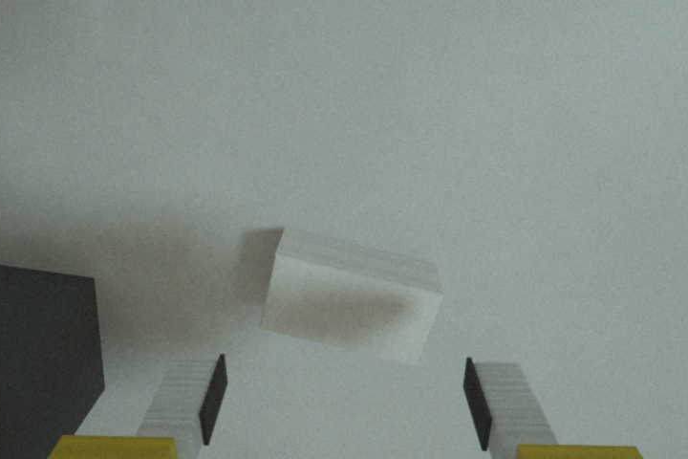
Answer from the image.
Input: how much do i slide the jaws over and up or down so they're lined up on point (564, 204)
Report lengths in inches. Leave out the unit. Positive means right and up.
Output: [2.9, 1.0]
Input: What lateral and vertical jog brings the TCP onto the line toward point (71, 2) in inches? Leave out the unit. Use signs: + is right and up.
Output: [-3.4, 3.5]
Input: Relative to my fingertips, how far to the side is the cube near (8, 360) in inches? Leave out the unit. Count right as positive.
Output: -4.0
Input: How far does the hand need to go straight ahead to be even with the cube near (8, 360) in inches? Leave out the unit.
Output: 0.5
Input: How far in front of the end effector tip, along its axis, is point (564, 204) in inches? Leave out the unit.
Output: 2.2
